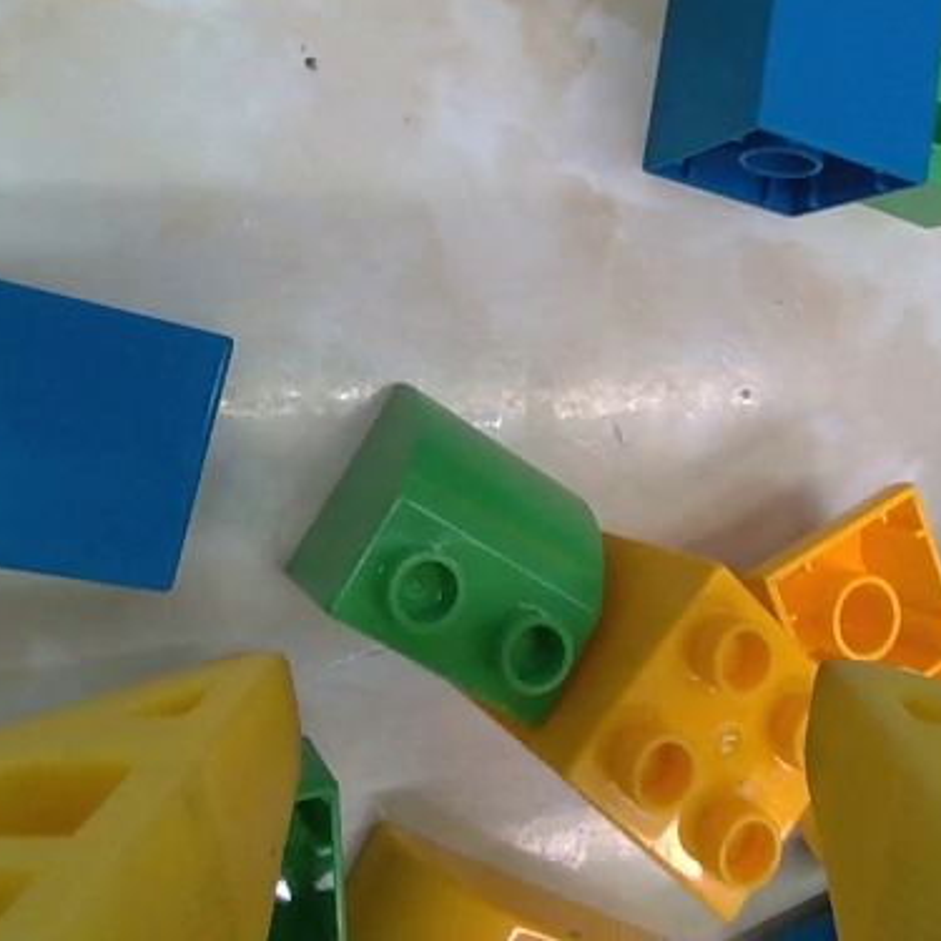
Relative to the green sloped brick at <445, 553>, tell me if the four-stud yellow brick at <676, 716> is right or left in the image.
Right
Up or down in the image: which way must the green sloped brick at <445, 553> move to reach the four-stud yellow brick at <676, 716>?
Down
